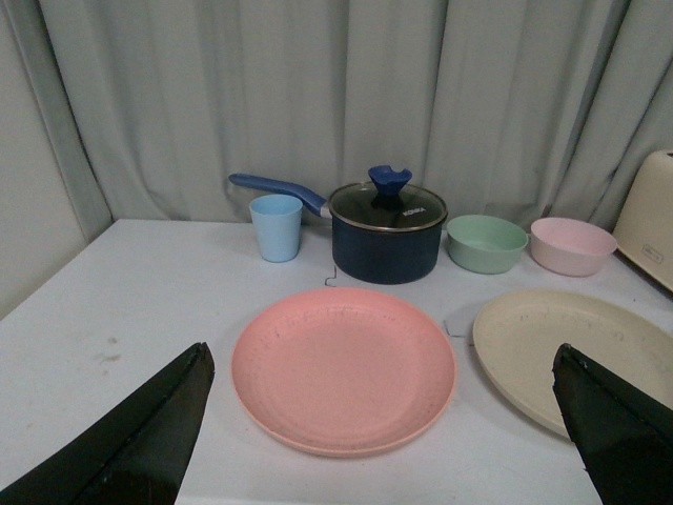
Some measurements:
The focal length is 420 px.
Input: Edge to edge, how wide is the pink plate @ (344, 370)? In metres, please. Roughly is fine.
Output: 0.22m
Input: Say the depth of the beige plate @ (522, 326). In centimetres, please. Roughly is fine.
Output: 50cm
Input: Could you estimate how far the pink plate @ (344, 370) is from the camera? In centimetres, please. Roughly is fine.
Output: 44cm
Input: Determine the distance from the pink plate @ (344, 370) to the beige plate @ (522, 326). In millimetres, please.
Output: 228mm
